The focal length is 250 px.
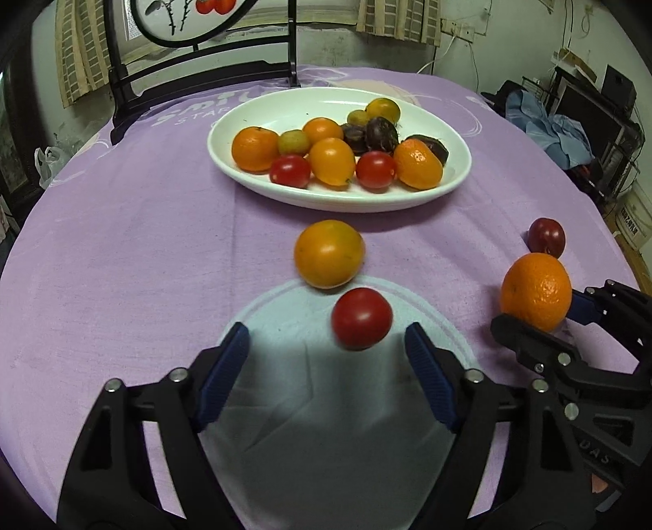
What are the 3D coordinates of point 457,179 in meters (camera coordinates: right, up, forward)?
(0.097, 0.059, 0.160)

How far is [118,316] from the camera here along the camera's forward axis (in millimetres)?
123

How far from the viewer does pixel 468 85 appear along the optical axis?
882mm

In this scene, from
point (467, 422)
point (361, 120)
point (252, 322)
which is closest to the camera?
point (467, 422)

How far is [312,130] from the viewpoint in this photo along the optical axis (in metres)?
0.190

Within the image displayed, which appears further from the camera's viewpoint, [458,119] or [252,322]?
[458,119]

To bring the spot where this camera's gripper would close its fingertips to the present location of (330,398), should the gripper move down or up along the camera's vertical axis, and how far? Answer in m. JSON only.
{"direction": "down", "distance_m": 0.033}

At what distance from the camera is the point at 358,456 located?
9.1 cm

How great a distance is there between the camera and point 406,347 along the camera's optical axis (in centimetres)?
11.3

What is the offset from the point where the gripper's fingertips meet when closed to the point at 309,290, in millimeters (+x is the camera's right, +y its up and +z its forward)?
(-10, 16, 14)

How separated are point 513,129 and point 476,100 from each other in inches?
4.34

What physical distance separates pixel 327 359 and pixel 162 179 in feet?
0.743

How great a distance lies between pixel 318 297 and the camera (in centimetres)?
14.2

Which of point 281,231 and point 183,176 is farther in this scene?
point 183,176

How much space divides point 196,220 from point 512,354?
9.55 inches

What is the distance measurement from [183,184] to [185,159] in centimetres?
4.9

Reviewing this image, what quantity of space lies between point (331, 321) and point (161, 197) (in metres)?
0.187

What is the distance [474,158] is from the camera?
24.4 cm

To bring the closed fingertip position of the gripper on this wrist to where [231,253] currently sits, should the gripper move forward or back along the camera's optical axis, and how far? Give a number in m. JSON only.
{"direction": "forward", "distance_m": 0.026}

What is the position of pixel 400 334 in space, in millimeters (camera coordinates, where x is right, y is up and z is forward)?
(41, -42, 130)

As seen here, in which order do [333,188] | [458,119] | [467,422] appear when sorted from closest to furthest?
[467,422], [333,188], [458,119]

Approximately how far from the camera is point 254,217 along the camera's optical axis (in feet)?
0.573

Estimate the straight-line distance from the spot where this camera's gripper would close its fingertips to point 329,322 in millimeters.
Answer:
4

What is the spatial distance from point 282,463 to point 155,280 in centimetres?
13.6

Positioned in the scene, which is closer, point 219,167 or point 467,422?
point 467,422

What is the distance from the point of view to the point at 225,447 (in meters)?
0.090

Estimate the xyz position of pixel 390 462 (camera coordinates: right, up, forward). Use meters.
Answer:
(0.031, -0.098, 0.089)
